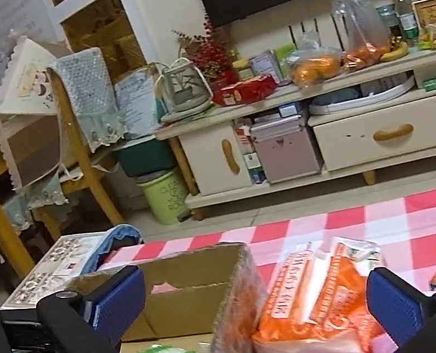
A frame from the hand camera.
Input: From this vantage point, how far off is the box wall at (234, 310)?
A: 10.7 cm
B: 16.8 cm
C: 26.4 cm
D: 6.8 cm
Output: C: 26.4 cm
Input: From the box wall at (234, 310), how far is the surface at (293, 83)?
A: 120.1 cm
B: 80.9 cm
Output: A: 120.1 cm
Input: How big is the depth gap between the surface at (275, 78) and the surface at (249, 324)?
A: 111.2 cm
B: 462.5 cm
C: 287.6 cm
D: 178.9 cm
Output: A: 111.2 cm
Input: Is the orange tissue pack at (314, 310) more remote from the camera than the surface at (86, 29)?
A: No
B: Yes
Output: A: No
